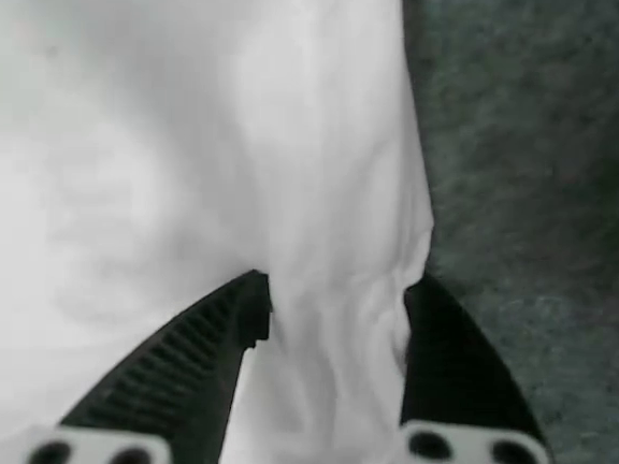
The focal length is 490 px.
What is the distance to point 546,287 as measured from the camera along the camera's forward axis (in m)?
0.10

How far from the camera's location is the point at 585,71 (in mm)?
85

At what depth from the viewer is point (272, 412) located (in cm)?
13.6

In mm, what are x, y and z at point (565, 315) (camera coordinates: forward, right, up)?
(108, 55, -18)

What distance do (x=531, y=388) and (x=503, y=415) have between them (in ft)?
0.13

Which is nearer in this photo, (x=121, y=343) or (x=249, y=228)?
(x=249, y=228)

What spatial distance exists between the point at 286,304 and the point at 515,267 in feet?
0.18

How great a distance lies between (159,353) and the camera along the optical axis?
3.83 inches

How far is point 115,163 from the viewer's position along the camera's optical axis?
117mm

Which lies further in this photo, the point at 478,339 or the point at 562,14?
the point at 478,339

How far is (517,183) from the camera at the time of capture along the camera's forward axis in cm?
9.5

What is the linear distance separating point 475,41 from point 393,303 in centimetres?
6.1

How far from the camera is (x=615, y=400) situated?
0.386 feet

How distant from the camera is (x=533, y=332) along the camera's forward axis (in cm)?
11.0

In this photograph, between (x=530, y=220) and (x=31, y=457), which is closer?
(x=31, y=457)

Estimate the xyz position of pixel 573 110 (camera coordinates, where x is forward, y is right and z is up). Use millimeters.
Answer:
(88, 47, 22)

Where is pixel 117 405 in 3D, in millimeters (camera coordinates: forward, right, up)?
(85, -33, -30)

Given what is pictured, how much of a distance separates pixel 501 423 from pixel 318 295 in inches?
2.02

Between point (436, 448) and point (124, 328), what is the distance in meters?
0.10

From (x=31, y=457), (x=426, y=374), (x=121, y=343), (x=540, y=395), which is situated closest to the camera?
(x=31, y=457)

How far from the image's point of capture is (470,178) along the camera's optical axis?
0.10 m

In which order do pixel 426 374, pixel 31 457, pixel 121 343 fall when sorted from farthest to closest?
pixel 121 343 → pixel 426 374 → pixel 31 457

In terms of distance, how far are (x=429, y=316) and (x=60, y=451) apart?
75 millimetres
